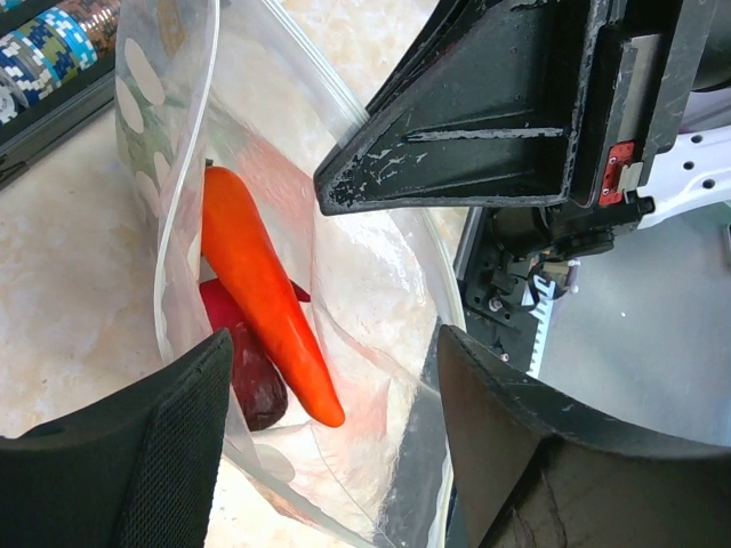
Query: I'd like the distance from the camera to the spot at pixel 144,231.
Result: Looks like 0.361m.
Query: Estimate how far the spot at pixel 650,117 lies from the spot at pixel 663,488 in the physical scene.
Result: The distance is about 0.123m.
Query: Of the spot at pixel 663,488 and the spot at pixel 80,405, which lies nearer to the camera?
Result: The spot at pixel 663,488.
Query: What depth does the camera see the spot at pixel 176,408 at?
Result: It's about 0.091m away.
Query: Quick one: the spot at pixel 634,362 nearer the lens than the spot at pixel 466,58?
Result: No.
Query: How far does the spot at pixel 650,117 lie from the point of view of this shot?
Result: I'd say 0.142m.
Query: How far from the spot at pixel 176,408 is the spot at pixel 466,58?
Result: 0.122m
